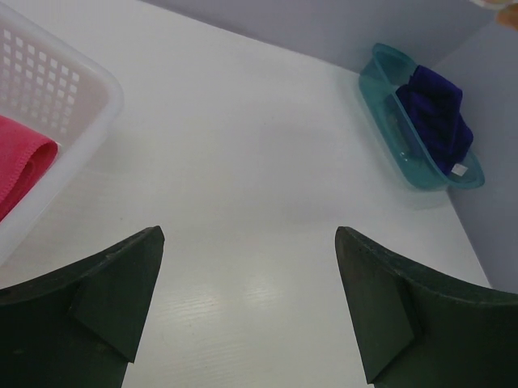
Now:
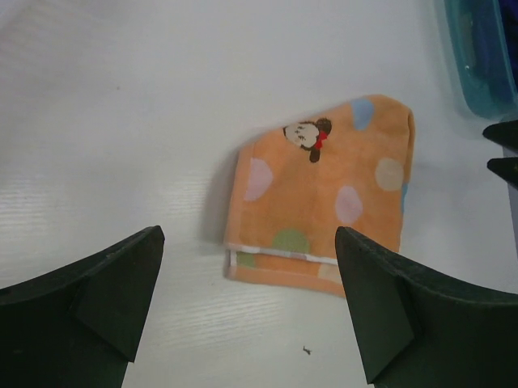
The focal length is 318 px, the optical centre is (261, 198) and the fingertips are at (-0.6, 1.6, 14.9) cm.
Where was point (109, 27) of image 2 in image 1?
[116, 178]
